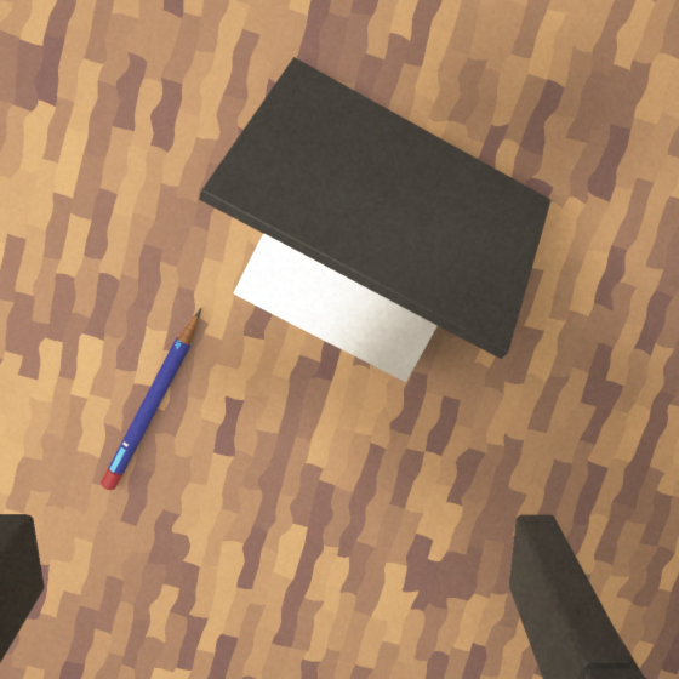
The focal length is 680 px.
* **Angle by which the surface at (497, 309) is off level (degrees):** 41
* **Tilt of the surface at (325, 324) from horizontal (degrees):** 0
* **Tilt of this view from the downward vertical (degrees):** 10
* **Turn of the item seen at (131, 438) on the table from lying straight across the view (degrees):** 61
